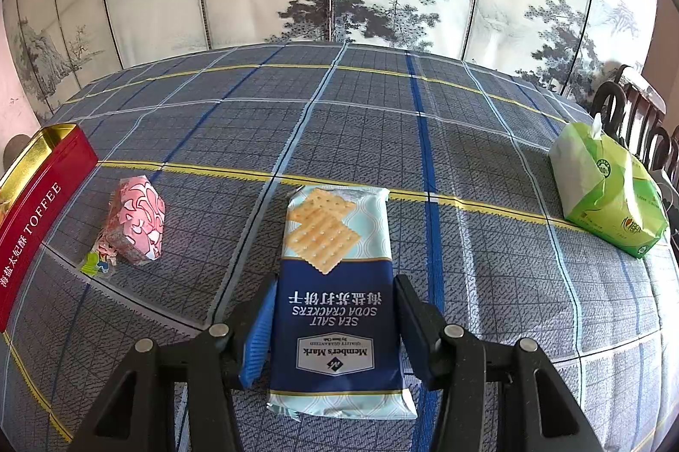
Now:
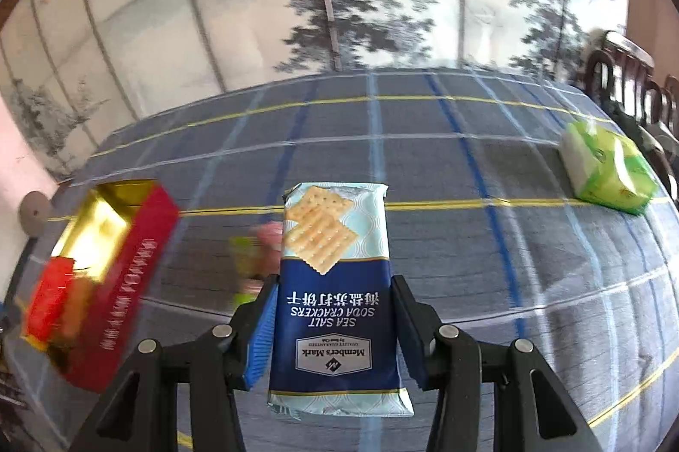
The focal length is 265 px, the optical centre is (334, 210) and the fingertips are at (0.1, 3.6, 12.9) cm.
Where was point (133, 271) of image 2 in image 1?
[38, 213]
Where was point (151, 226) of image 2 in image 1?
[65, 171]
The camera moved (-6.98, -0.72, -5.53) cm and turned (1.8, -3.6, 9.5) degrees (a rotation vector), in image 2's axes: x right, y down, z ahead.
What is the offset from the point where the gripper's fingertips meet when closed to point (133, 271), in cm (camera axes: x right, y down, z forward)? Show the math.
In image 1: (38, 213)
Lens distortion: too large to triangulate
Estimated depth ≈ 19.1 cm
Right of the camera ≈ -18.9 cm
Down from the camera ≈ 5.7 cm
From the fingertips = (right, down, depth) − fingertips = (-18.9, 5.7, 19.1) − (0.1, 3.6, 12.9) = (-19.0, 2.1, 6.2) cm
If I closed now, would that point be between the fingertips? no
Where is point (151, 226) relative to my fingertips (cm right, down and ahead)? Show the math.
In image 1: (65, 171)
Lens distortion: too large to triangulate
Estimated depth ≈ 22.0 cm
Right of the camera ≈ -18.4 cm
Down from the camera ≈ 1.7 cm
From the fingertips = (right, down, depth) − fingertips = (-18.4, 1.7, 22.0) − (0.1, 3.6, 12.9) = (-18.5, -1.9, 9.1) cm
If I closed now, would that point be between the fingertips? no
